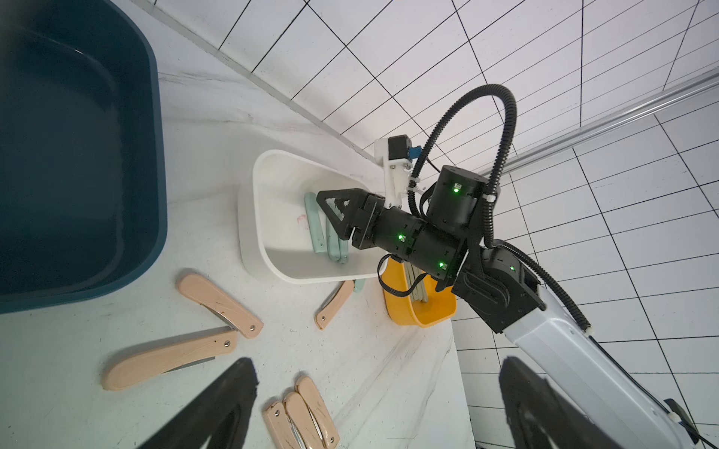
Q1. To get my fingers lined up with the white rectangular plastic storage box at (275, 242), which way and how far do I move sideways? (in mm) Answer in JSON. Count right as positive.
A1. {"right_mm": -134}

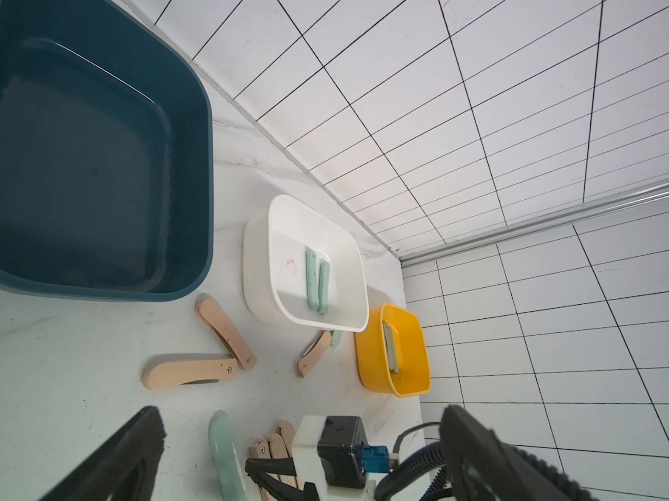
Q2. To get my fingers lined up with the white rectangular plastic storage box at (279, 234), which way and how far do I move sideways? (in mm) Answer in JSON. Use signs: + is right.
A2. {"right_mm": -25}

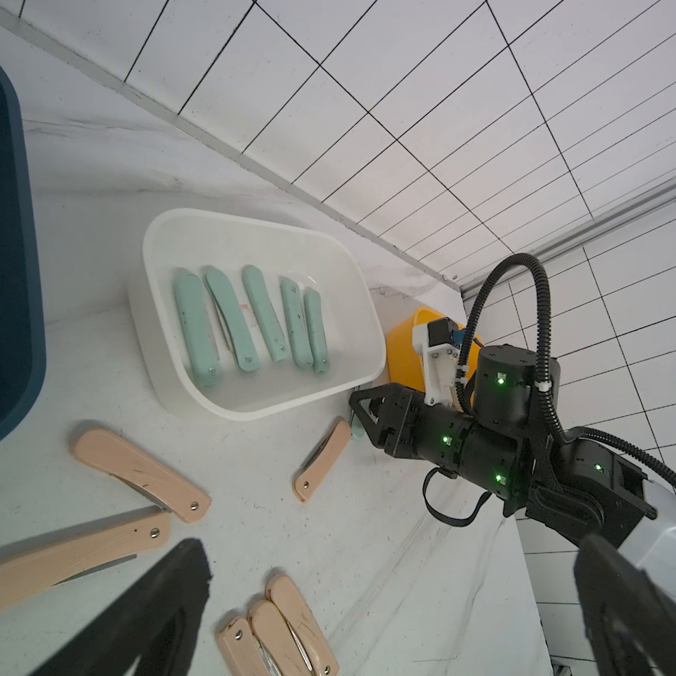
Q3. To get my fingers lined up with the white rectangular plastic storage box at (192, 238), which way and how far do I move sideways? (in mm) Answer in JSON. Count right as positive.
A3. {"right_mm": -164}

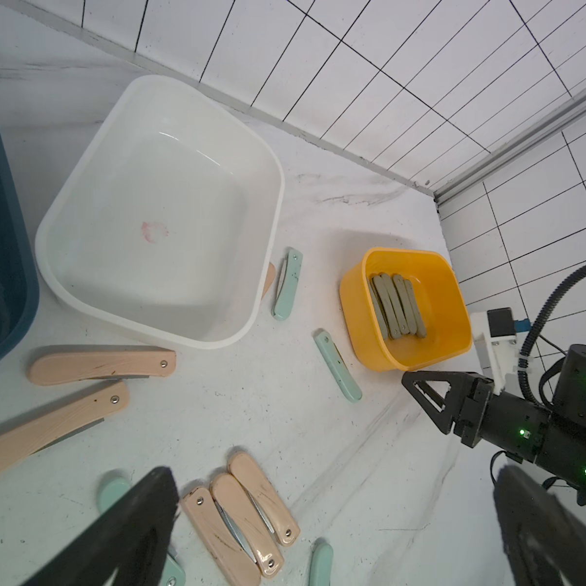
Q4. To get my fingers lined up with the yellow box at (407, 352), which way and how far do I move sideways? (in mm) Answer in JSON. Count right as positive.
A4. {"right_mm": 127}

